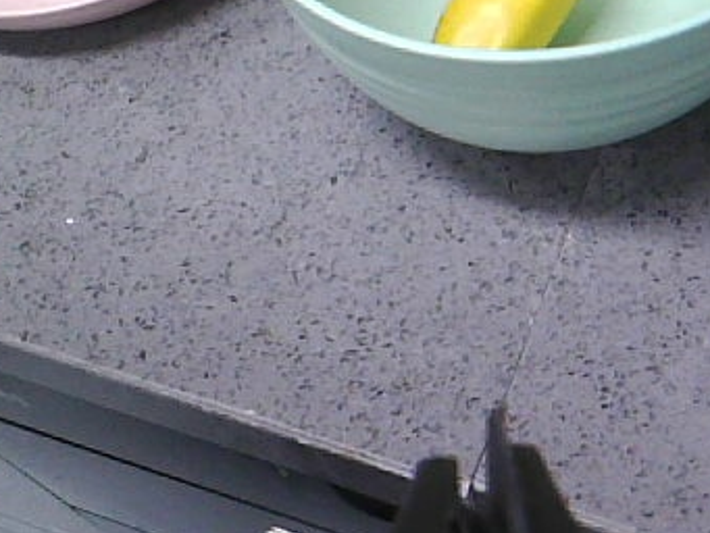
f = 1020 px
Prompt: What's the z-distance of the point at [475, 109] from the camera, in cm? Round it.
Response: 29cm.

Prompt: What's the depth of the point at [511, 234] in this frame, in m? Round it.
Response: 0.35m.

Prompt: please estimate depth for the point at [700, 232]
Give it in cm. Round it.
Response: 33cm.

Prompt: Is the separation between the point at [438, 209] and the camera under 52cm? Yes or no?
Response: Yes.

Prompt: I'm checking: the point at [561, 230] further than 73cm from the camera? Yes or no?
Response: No.

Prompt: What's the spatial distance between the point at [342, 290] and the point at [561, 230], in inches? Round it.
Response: 3in.

